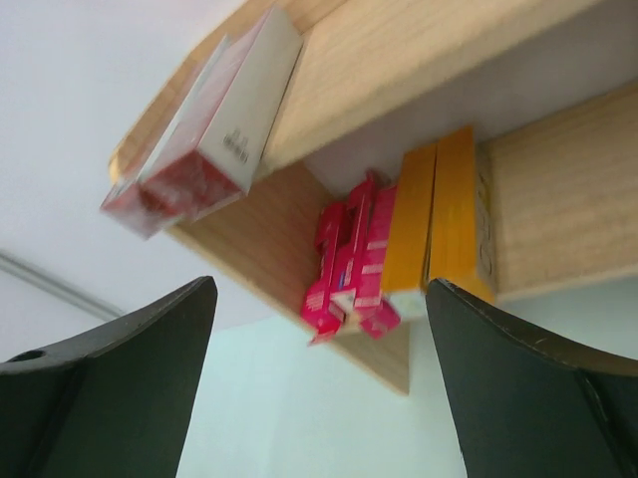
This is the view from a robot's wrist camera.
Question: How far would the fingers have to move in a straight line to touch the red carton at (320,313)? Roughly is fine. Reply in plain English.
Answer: The gap is 259 mm.

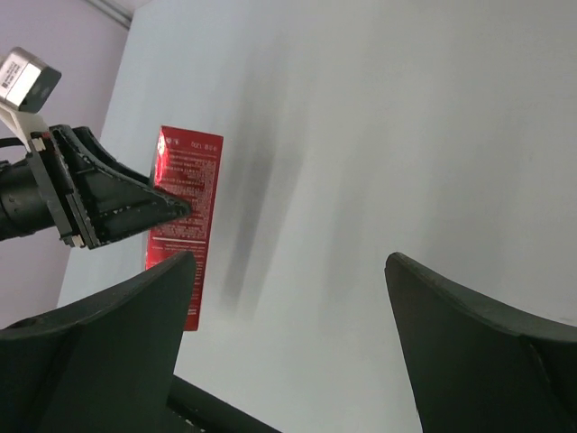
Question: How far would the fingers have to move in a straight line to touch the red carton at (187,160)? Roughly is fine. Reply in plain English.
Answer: The gap is 219 mm.

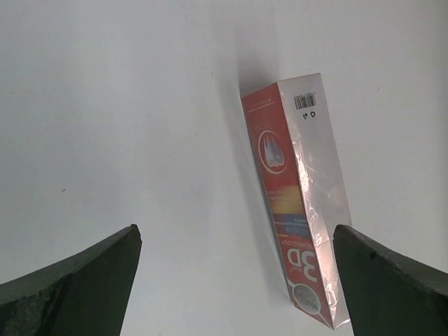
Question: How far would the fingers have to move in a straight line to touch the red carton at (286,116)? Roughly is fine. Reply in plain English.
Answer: The gap is 115 mm.

